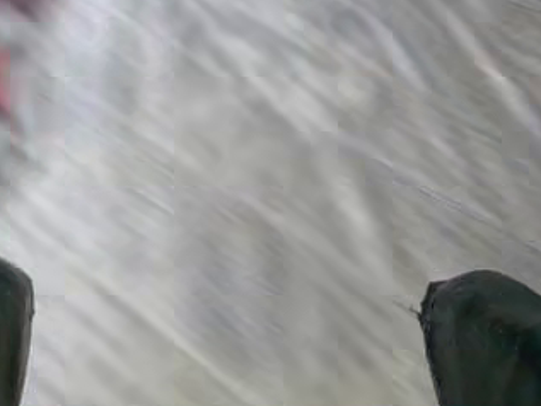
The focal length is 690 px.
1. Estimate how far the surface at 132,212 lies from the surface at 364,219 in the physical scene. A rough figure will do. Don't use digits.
twelve centimetres
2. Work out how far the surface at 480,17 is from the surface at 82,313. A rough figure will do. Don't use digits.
fifty-three centimetres
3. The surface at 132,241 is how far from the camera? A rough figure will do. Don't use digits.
thirty-one centimetres
